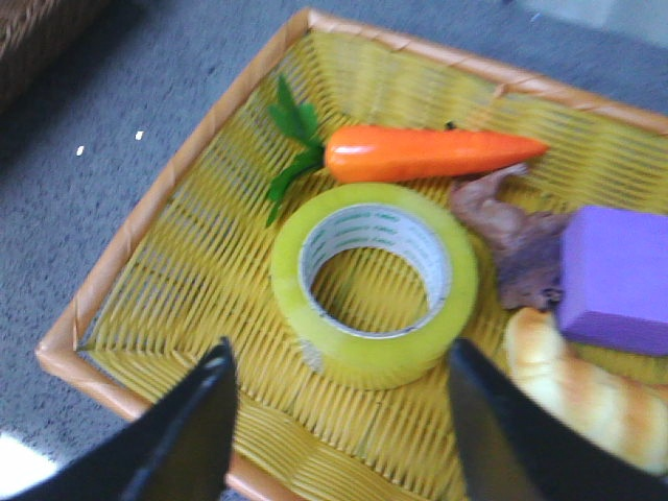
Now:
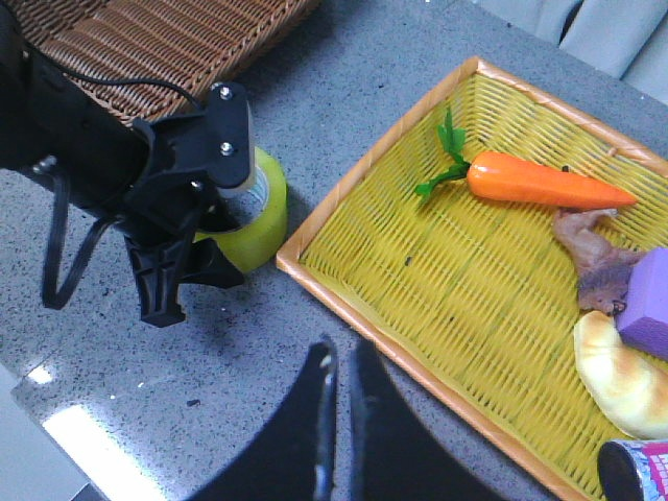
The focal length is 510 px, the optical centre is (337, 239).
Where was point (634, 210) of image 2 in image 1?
[547, 159]
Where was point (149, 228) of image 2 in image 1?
moved
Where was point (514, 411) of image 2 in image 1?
[442, 482]
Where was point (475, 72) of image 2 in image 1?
[309, 29]
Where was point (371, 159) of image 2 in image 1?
[172, 173]
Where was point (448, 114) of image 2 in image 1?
[283, 89]
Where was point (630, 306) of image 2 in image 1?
[568, 293]
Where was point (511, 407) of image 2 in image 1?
[438, 477]
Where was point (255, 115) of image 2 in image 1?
[45, 142]
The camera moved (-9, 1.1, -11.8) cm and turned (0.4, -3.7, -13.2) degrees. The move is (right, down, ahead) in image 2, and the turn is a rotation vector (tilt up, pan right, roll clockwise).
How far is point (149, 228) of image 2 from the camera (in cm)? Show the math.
Same point in image 1: it moved, so can't triangulate
Depth ≈ 30.6 cm
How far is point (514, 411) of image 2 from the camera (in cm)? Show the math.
Same point in image 1: (442, 482)
Lens distortion: small
Without the rotation = (442, 482) rotated by (-0.4, 3.7, 13.2) degrees = (417, 511)
Parallax in y = 511 − 411 = 100 px
Pixels from centre = 511 − 239 = 272 px
Depth = (focal length × move down − pixels from centre × move ahead) / parallax = (510 × 1.1 − 272 × (-11.8)) / 100 = (561 − (-3209.6)) / 100 = 3770.6 / 100 = 37.7 cm
